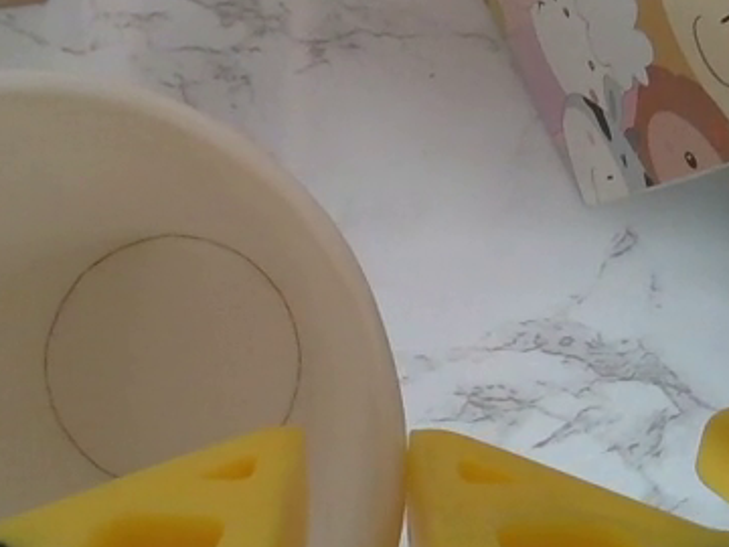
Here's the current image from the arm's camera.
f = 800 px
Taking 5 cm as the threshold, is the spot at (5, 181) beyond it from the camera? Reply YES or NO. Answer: YES
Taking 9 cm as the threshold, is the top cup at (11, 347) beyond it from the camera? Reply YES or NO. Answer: YES
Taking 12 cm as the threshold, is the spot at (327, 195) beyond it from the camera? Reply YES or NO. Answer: YES
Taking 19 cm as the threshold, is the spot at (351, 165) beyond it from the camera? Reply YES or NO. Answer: YES
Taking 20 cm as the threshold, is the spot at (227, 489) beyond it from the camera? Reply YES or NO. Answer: NO
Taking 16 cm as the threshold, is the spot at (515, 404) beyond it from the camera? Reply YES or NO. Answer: YES
